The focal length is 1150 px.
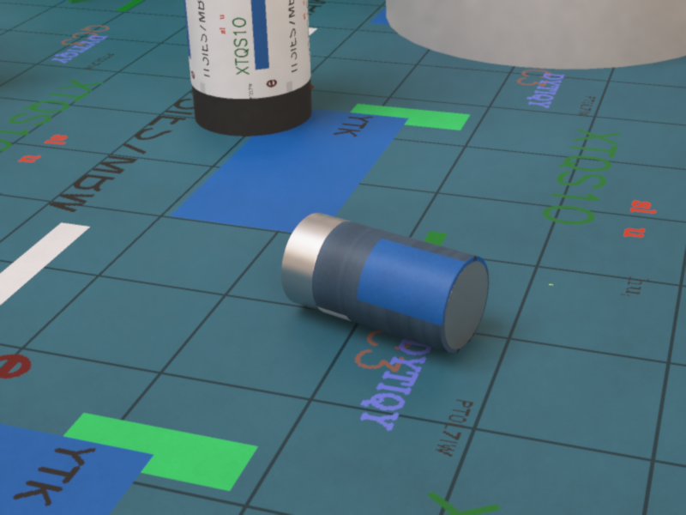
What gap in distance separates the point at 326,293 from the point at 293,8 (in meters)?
0.154

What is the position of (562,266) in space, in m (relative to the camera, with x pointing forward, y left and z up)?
(0.339, -0.065, -0.003)

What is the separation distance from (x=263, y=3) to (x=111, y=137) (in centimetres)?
7.9

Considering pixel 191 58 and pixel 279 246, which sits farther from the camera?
pixel 191 58

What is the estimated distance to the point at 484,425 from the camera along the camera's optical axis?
0.273m

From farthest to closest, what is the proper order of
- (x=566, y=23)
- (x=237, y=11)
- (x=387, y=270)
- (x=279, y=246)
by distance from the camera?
(x=566, y=23) > (x=237, y=11) > (x=279, y=246) > (x=387, y=270)

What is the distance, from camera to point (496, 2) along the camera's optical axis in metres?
0.485

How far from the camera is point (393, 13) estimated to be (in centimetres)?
54.2

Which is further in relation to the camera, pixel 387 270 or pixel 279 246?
pixel 279 246

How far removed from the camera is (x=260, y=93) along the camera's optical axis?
1.398ft

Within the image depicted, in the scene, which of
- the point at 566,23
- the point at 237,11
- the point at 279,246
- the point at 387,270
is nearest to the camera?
the point at 387,270

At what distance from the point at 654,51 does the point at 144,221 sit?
0.243m

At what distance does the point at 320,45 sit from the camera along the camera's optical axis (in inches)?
20.77

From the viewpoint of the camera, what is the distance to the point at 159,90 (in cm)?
48.0

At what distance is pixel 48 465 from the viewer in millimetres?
264

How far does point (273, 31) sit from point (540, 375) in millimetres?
185

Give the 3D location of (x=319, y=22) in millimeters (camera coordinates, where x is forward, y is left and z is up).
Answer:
(558, 11, 114)

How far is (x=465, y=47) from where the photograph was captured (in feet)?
1.649

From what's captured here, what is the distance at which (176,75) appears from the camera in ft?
1.626

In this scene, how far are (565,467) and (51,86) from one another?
312mm

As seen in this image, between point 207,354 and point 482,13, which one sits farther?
point 482,13

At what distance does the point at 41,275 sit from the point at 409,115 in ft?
0.551

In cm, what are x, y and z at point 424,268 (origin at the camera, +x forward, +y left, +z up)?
(29.0, -2.1, -0.3)
